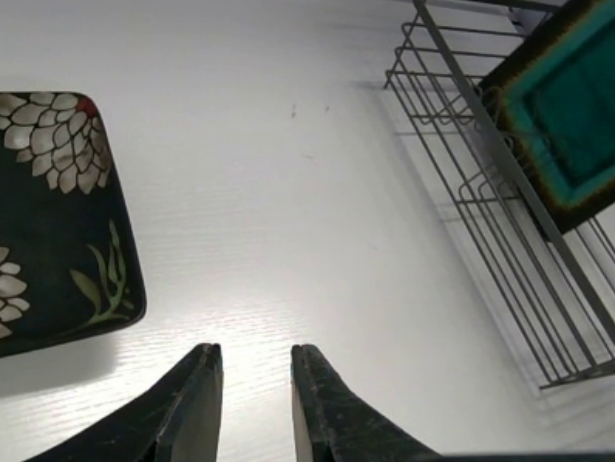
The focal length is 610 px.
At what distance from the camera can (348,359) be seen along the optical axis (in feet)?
1.52

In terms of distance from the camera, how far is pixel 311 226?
1.714ft

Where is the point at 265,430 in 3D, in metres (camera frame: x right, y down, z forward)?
(-0.029, 0.135, 0.399)

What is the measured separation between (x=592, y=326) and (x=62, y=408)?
516 mm

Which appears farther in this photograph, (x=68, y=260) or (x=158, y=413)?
(x=68, y=260)

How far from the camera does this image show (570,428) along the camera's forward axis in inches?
20.83

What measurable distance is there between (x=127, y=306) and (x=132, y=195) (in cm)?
13.0

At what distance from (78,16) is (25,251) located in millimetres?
271

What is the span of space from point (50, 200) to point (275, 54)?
32.6 centimetres

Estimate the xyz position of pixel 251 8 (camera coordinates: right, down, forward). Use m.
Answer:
(-0.061, -0.233, 0.659)

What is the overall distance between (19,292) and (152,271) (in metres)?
0.10

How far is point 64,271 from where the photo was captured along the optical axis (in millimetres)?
359

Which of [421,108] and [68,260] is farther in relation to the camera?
[421,108]

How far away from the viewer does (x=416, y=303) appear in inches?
20.76

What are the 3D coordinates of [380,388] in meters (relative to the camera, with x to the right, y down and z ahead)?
(0.056, 0.122, 0.461)

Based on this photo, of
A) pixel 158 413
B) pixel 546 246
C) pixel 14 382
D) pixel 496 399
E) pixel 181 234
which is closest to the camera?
pixel 158 413

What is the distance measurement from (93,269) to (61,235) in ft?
0.10

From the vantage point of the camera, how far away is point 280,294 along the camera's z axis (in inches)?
18.43

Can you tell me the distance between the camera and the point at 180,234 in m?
0.46

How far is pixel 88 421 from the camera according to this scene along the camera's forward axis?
1.154ft

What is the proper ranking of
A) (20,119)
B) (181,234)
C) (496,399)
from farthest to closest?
1. (496,399)
2. (181,234)
3. (20,119)

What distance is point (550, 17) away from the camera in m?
0.64

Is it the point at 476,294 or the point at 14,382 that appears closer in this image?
the point at 14,382
